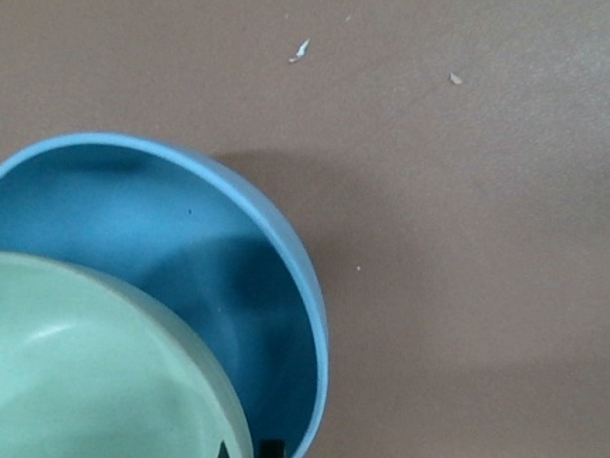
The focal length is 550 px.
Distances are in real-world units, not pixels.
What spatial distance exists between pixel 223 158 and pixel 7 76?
10.0 centimetres

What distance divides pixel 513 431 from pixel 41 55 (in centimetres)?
24.8

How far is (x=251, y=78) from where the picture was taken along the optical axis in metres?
0.218

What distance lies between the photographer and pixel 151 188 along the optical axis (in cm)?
20.6

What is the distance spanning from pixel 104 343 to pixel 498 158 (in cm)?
15.8

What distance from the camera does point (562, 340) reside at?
0.212m

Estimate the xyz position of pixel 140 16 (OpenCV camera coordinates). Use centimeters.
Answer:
(-6.6, -8.4, 22.1)

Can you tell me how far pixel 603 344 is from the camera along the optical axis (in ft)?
0.688

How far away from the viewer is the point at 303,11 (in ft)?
0.699

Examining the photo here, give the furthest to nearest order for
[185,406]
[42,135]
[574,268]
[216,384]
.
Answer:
[42,135] → [574,268] → [185,406] → [216,384]

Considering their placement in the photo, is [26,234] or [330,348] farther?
[330,348]

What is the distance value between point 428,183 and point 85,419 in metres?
0.153

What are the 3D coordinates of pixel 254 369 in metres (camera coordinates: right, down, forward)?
(-0.021, 0.059, 0.225)

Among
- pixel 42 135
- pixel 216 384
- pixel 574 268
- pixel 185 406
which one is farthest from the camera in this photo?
pixel 42 135

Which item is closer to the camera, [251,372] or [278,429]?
[278,429]

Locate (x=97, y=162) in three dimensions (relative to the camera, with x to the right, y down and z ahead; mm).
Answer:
(-71, -23, 187)

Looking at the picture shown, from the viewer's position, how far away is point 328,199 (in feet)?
0.716

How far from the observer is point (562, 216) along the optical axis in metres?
0.208

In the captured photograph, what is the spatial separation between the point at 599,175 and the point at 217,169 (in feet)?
0.459

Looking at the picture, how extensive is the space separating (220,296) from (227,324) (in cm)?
1.2

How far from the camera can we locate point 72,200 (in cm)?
19.3

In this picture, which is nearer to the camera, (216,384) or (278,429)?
(216,384)

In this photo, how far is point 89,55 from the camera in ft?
0.739
